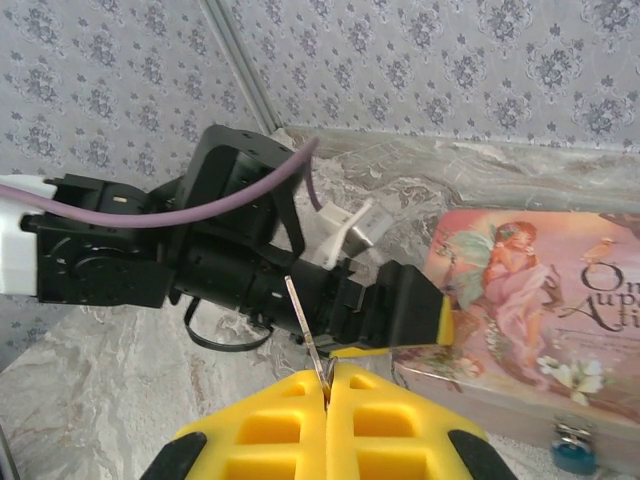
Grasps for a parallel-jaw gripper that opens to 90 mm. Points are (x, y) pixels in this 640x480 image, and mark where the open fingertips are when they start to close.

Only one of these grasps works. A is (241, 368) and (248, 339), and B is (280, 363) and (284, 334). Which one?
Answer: A

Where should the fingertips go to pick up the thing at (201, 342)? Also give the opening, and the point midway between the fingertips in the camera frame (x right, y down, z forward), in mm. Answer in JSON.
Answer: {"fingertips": [[239, 365], [246, 341]], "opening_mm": 31, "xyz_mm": [-92, 133, 458]}

